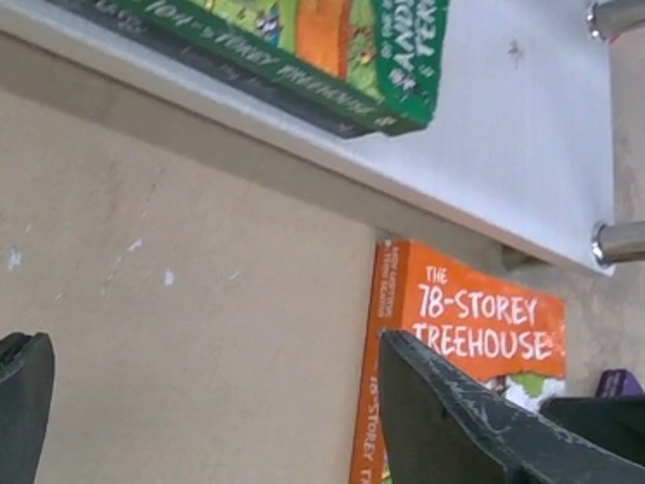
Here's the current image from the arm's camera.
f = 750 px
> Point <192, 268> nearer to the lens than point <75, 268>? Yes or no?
No
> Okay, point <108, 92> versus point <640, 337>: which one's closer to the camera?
Point <108, 92>
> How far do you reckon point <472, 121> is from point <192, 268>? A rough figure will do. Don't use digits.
Seventeen centimetres
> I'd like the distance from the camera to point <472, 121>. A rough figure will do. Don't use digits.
Thirty-nine centimetres
